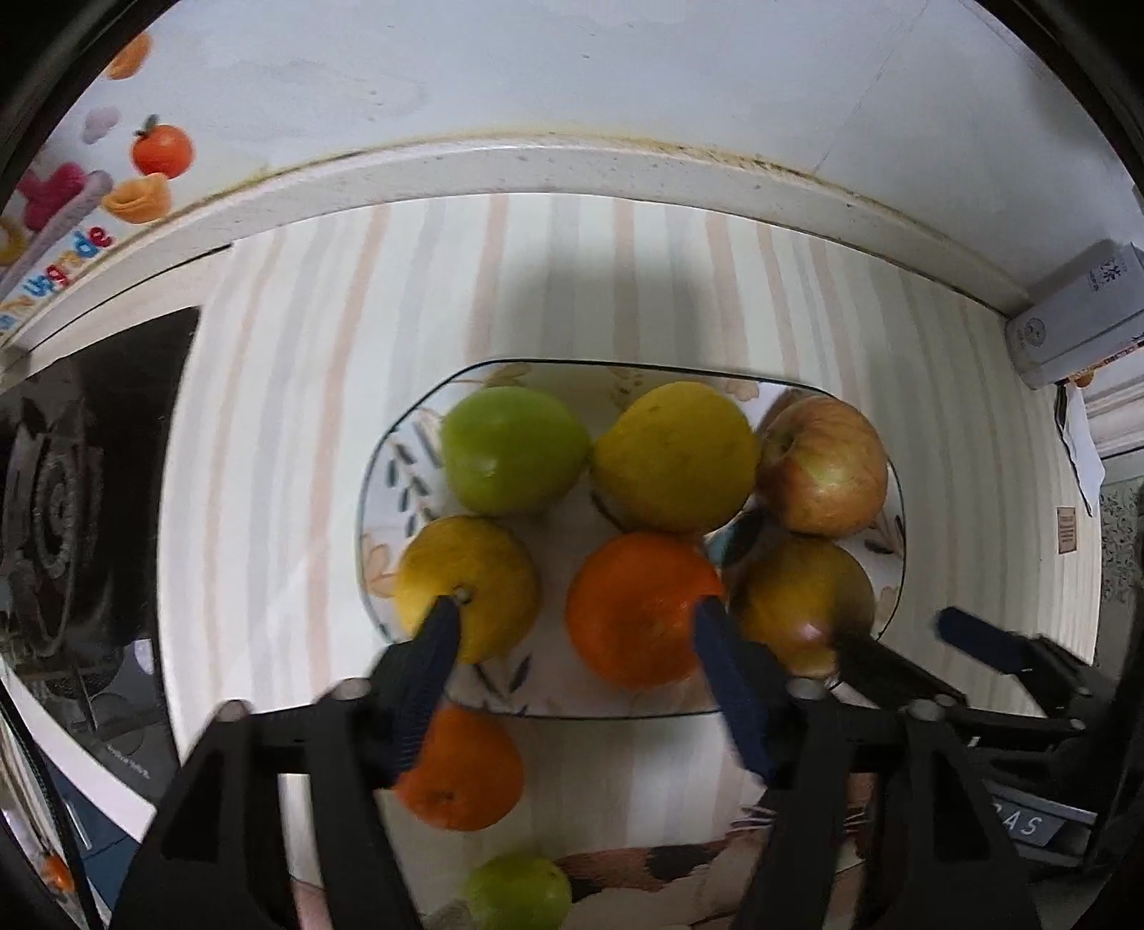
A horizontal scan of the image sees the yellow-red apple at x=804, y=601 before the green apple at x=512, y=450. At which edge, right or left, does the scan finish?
left
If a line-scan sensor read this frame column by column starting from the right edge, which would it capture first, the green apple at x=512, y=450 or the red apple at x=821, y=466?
the red apple
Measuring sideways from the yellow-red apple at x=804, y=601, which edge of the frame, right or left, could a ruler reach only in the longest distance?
left
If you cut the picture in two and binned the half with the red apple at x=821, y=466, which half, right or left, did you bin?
right
